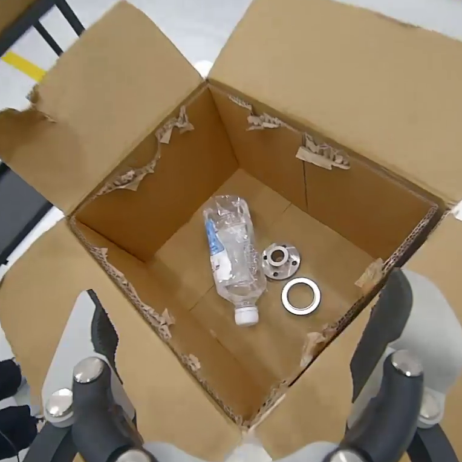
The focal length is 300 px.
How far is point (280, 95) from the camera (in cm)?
29.4
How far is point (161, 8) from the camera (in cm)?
175.8
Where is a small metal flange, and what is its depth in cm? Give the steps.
Location: (280, 259)
Opposite edges: (281, 244), (281, 280)
Size in the image = 280 - 244 = 36 px
Actual size ~ 5.0 cm
Depth = focal length * actual size / size in the image = 300 * 5.0 / 36 = 41.7 cm
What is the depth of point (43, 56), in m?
1.802
